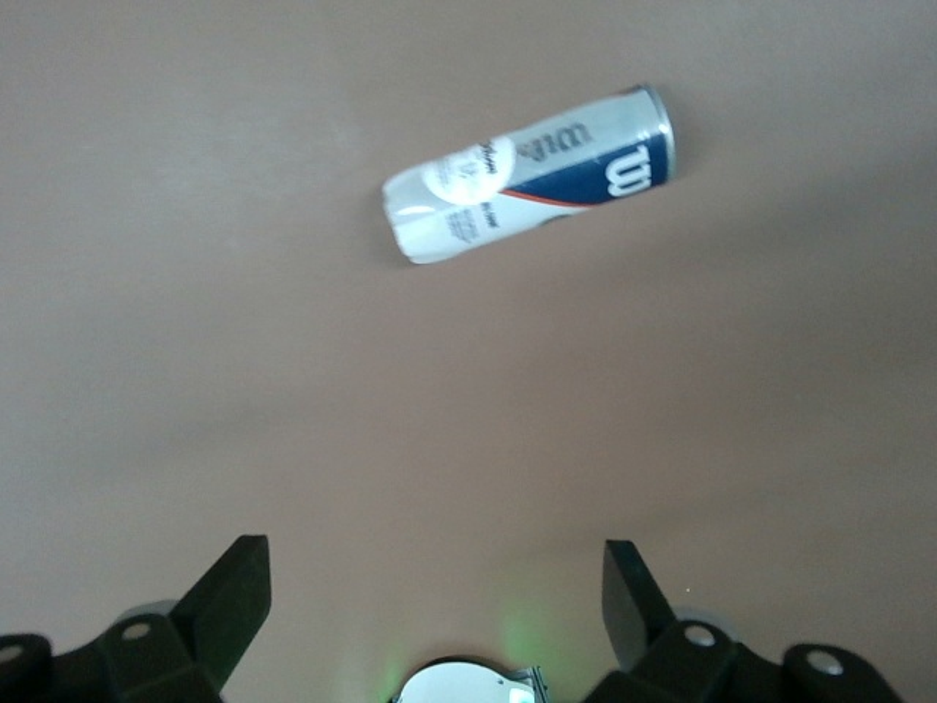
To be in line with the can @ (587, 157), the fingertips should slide nine centimetres right.
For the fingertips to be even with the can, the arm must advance twenty-six centimetres.
